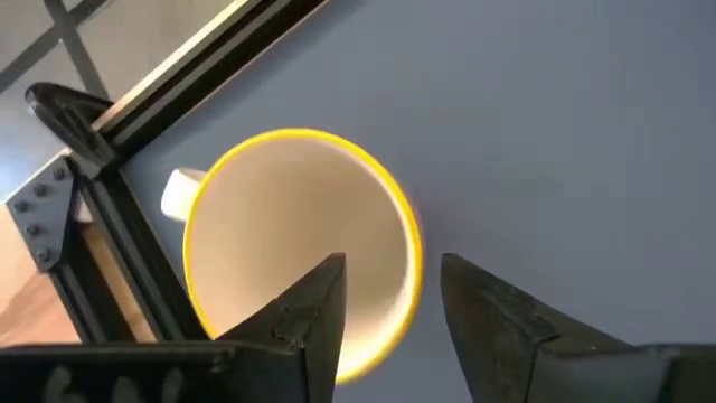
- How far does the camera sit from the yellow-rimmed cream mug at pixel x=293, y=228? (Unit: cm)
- 15.0 centimetres.
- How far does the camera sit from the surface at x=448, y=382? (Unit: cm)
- 21.3 centimetres.
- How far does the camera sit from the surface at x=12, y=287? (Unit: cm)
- 28.8 centimetres.
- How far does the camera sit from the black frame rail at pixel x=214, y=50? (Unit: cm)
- 23.3 centimetres.
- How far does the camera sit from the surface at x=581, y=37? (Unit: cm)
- 19.6 centimetres.
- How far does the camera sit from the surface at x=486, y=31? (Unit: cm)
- 20.7 centimetres.
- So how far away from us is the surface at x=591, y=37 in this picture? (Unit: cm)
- 19.4 centimetres.
